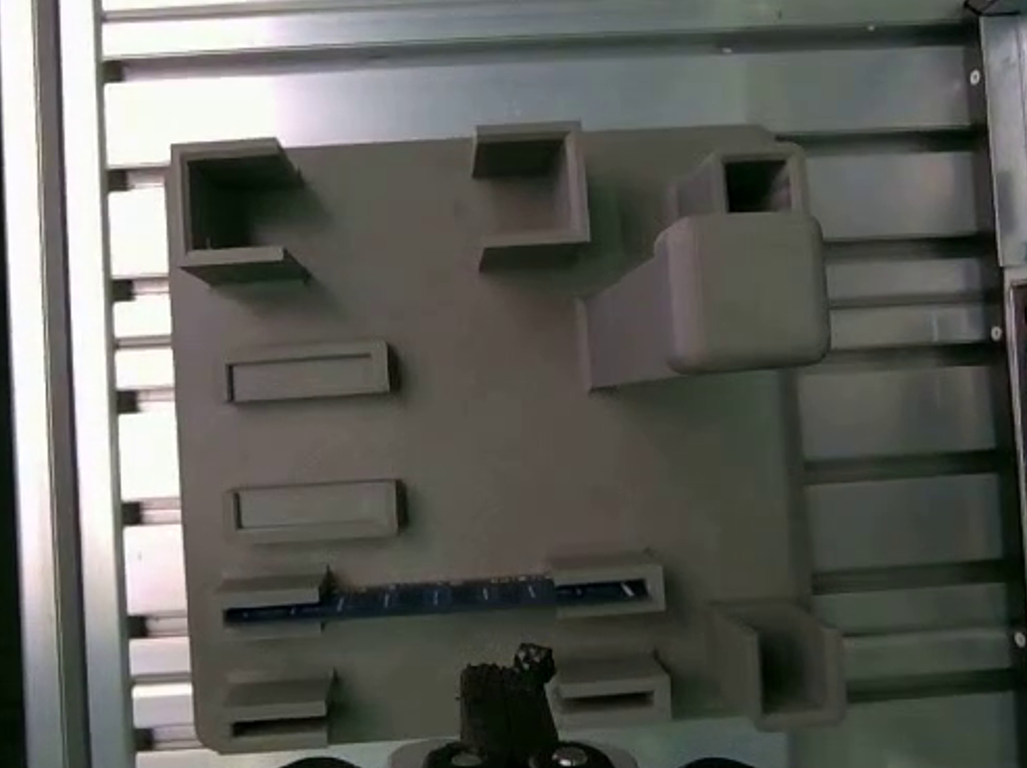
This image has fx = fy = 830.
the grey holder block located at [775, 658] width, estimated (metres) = 0.039
